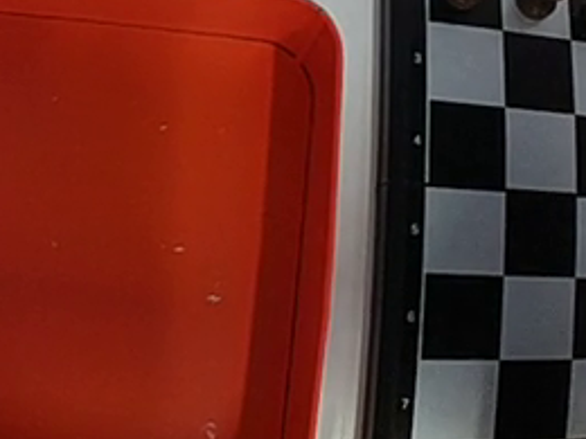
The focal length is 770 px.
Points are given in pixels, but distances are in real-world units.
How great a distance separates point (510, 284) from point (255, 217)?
10.0cm

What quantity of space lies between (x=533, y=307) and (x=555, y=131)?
0.07 meters

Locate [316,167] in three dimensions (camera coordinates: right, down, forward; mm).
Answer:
(8, -18, 263)

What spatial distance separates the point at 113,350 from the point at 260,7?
0.13 meters

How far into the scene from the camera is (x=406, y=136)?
28.3cm

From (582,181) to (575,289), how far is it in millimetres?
43

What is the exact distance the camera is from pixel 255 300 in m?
0.28

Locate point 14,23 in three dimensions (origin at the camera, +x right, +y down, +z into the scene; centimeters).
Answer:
(-10.6, -7.4, 27.3)

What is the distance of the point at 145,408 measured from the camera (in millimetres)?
270

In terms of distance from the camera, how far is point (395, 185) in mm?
280

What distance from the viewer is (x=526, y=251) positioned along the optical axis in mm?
285

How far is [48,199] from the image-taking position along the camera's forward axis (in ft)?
0.89

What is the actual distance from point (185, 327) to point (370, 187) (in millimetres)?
87

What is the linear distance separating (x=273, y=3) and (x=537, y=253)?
0.14 m

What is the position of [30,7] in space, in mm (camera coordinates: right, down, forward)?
(-97, -78, 265)

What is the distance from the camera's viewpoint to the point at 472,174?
28.5 centimetres

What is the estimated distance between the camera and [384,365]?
274 mm

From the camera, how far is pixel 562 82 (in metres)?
0.29
